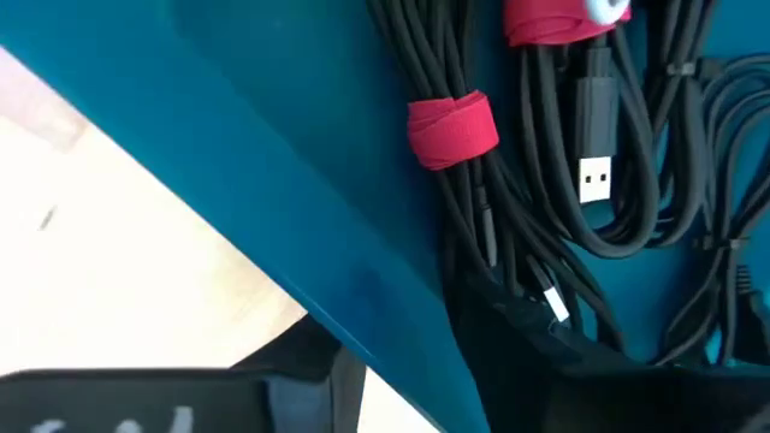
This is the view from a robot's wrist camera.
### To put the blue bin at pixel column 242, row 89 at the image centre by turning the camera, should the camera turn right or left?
left

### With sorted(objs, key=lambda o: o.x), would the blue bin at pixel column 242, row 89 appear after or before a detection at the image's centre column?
before

